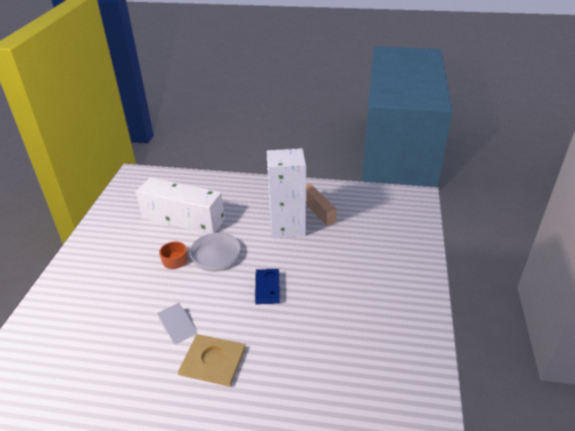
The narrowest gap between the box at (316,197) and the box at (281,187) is 3.0 centimeters.
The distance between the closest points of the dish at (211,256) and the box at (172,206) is 1.3 centimeters.
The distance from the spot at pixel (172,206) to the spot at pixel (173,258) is 13.0 centimeters.
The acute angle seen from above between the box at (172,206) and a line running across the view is 20 degrees.
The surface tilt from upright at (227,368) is 90 degrees.
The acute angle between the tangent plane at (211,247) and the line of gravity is 90 degrees.
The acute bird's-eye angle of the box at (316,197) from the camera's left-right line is 62 degrees.
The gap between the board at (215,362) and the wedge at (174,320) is 0.7 centimeters.
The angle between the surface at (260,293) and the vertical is 90 degrees.
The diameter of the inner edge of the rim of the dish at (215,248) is 9.4 centimeters.
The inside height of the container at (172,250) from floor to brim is 2.5 centimeters.
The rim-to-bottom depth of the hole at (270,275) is 0.5 centimeters.
